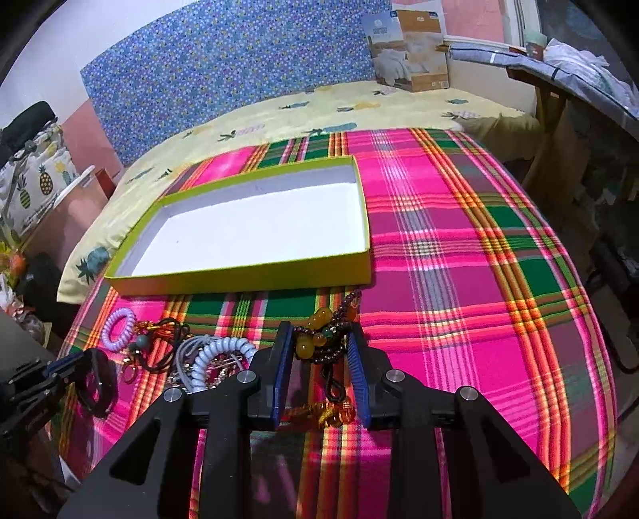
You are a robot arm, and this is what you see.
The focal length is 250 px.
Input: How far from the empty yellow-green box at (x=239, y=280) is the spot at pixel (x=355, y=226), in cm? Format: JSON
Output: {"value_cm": 11.1}
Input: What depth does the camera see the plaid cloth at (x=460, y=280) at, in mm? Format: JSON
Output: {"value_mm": 162}
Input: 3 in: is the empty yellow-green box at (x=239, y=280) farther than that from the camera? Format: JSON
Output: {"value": true}
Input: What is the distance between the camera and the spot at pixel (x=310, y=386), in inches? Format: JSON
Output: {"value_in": 5.3}
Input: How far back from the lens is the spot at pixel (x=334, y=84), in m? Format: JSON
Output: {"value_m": 1.223}
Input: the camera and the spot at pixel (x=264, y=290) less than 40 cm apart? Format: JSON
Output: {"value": true}
